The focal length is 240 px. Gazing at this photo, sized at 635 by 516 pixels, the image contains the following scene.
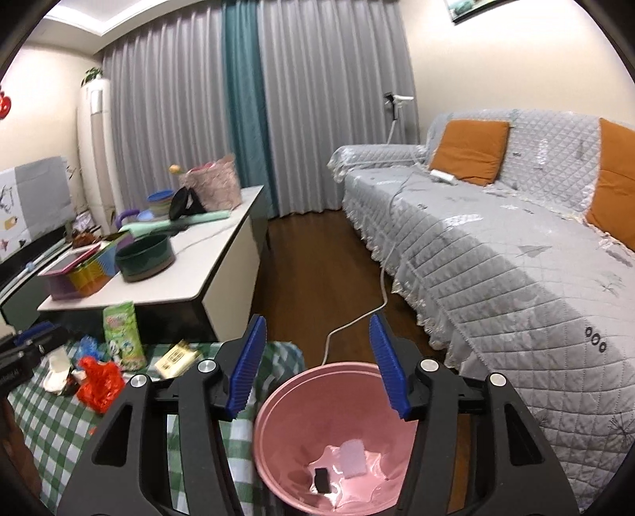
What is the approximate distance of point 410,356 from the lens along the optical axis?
0.290 ft

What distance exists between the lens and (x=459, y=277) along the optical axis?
48.4cm

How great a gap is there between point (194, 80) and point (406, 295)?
7.689 ft

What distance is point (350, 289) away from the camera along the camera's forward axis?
107.7 centimetres

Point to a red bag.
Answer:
[97, 381]

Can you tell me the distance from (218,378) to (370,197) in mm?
1098

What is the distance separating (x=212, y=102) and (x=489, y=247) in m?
2.238

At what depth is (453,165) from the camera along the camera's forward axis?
3.545ft

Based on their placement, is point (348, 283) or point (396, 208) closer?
point (396, 208)

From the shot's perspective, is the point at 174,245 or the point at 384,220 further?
the point at 384,220

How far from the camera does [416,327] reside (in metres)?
0.790

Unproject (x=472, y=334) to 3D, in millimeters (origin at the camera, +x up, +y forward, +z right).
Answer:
(-162, 439, 340)

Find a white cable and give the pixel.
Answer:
(377, 310)

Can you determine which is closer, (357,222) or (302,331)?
(302,331)

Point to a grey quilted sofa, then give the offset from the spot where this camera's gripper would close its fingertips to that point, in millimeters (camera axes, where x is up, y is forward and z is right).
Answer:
[496,246], offset (63, 250, 346)

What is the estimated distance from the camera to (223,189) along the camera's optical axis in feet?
2.699

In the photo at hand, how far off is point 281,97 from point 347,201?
115.7cm

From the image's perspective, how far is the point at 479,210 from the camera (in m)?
0.575

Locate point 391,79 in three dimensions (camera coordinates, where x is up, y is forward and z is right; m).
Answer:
(1.669, 1.727, 0.683)

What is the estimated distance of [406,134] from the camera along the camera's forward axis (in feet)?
6.255
